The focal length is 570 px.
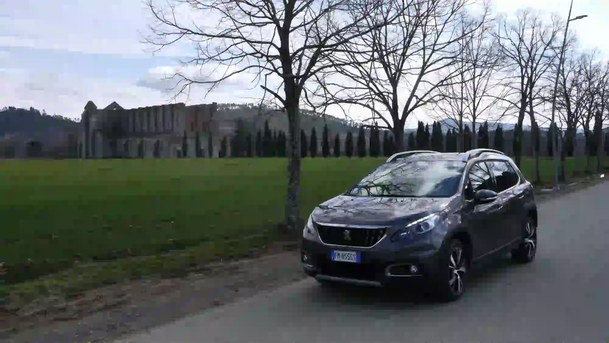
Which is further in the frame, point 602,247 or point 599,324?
point 602,247

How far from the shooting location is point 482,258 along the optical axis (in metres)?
7.29

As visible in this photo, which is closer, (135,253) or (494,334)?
(494,334)

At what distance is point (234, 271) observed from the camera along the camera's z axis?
349 inches

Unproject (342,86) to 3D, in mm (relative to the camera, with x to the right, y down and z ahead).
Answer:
(1036, -2333, 15789)

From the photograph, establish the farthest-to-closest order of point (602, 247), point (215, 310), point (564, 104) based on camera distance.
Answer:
point (564, 104)
point (602, 247)
point (215, 310)

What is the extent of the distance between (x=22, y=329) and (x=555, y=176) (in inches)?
1163

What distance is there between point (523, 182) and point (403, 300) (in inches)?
145

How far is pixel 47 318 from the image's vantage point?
633 cm

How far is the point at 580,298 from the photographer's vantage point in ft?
22.1

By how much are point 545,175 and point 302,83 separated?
35.3m

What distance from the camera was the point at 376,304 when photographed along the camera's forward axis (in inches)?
258

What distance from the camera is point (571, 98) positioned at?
3578 cm

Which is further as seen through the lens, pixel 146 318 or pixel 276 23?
pixel 276 23

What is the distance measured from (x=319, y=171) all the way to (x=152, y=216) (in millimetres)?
33028

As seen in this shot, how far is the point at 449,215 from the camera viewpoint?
6574mm

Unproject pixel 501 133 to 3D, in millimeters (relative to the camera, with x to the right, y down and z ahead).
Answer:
(27227, -5172, 79125)

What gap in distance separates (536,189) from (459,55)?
609 inches

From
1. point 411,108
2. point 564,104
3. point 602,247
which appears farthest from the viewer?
point 564,104

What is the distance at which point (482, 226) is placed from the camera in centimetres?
725

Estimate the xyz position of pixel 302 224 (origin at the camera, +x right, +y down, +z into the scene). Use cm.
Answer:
(-5, 120, 1302)

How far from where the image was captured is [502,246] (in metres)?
7.95

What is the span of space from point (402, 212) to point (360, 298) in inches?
48.3
